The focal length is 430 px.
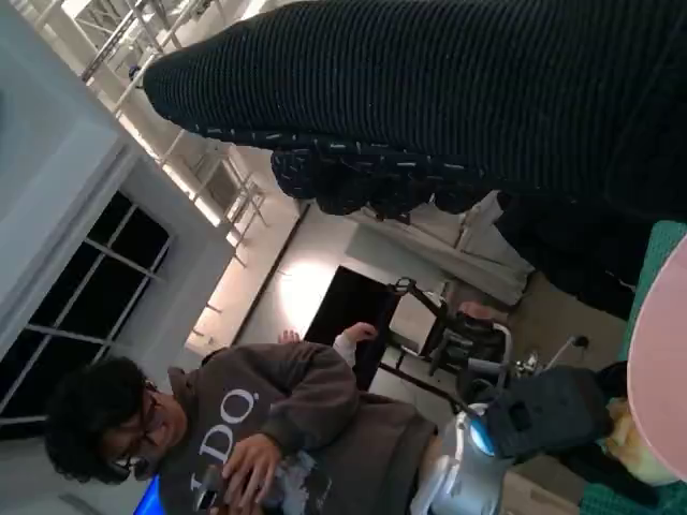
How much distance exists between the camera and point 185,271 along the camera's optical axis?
353.8 cm

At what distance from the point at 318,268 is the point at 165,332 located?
1.788m

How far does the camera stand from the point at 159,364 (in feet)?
11.136

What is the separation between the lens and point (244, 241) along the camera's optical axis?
16.033 feet

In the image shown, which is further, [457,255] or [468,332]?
[457,255]

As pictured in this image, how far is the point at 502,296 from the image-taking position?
4206 mm

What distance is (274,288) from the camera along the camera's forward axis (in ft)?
15.530

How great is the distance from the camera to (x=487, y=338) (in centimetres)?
244.5

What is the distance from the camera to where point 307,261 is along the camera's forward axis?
4.771 metres

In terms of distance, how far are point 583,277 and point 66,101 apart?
7.296ft

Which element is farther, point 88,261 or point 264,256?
point 264,256

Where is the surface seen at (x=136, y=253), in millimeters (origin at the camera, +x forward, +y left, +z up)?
(3177, 1516, 19)

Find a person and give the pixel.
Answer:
(247, 425)

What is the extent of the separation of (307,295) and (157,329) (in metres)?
1.659

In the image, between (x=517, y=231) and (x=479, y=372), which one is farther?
(x=479, y=372)

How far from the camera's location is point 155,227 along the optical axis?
10.712ft

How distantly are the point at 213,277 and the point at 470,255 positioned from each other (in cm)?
245.3

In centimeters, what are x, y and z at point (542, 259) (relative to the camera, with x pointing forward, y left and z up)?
(150.5, -70.2, -1.0)
